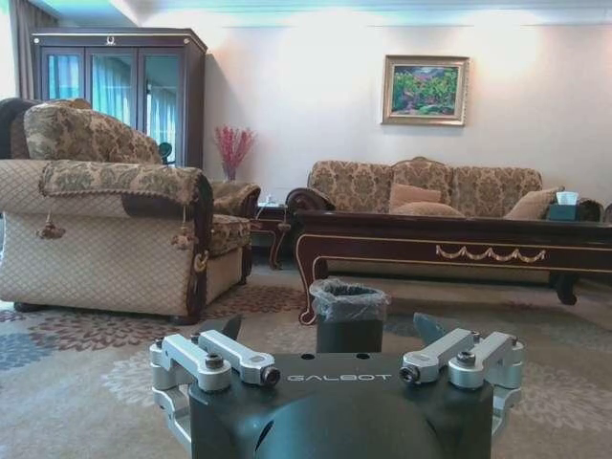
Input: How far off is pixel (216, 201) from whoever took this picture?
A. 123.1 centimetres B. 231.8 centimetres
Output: B
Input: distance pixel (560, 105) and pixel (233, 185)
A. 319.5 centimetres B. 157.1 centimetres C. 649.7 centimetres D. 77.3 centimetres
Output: A
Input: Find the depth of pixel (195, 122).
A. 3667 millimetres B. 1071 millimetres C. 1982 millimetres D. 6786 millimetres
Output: A
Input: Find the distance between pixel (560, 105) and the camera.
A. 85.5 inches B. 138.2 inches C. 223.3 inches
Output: B
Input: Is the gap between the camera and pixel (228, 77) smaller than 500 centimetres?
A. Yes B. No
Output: A
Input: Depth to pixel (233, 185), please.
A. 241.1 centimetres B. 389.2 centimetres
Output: A
